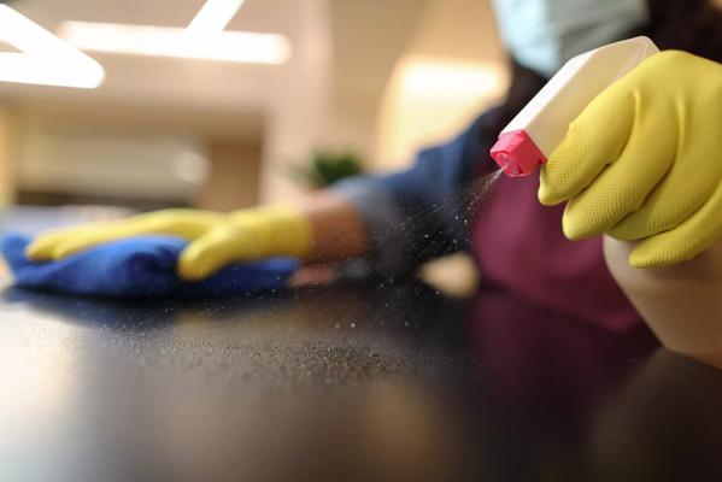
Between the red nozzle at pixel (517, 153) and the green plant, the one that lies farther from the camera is the green plant.
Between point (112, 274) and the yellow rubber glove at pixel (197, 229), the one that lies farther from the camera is the yellow rubber glove at pixel (197, 229).
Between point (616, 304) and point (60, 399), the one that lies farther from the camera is point (616, 304).
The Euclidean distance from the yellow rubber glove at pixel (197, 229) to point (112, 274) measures 6 inches.
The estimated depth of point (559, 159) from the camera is 17 inches.
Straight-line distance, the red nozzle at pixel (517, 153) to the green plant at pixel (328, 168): 70 inches.
